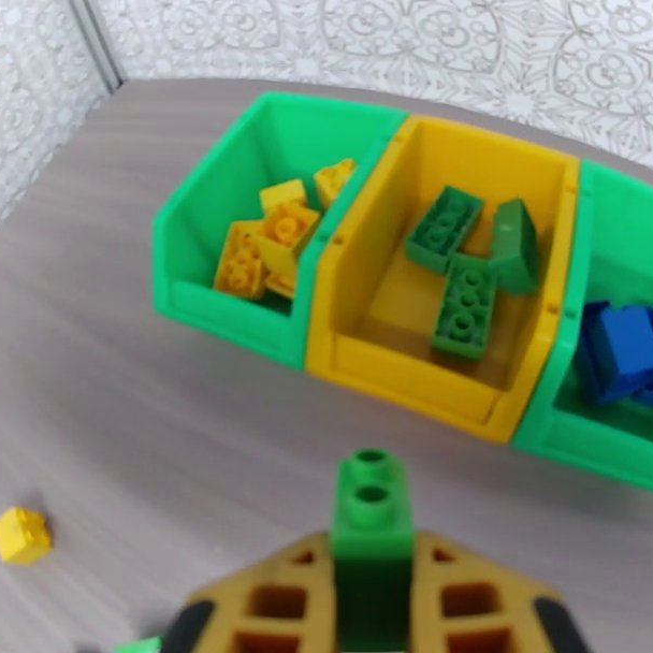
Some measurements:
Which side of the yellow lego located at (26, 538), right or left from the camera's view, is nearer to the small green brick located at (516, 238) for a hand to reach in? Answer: Right.
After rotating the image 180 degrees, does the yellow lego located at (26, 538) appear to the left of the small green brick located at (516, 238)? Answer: No.
